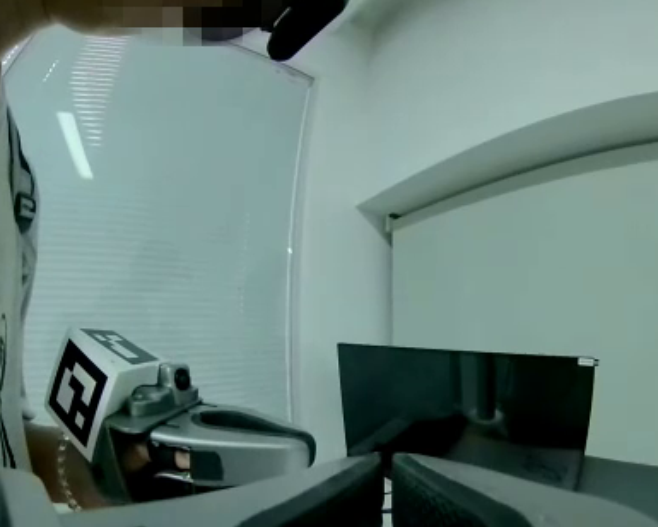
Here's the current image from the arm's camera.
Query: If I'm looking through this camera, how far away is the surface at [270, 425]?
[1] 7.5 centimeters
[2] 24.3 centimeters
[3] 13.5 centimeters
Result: [3] 13.5 centimeters
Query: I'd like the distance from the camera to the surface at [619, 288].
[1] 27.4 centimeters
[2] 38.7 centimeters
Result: [2] 38.7 centimeters
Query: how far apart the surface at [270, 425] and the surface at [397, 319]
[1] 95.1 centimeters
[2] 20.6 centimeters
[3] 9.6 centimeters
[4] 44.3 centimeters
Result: [1] 95.1 centimeters
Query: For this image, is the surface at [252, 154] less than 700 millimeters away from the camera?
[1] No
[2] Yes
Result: [1] No
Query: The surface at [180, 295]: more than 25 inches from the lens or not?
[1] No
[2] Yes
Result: [2] Yes
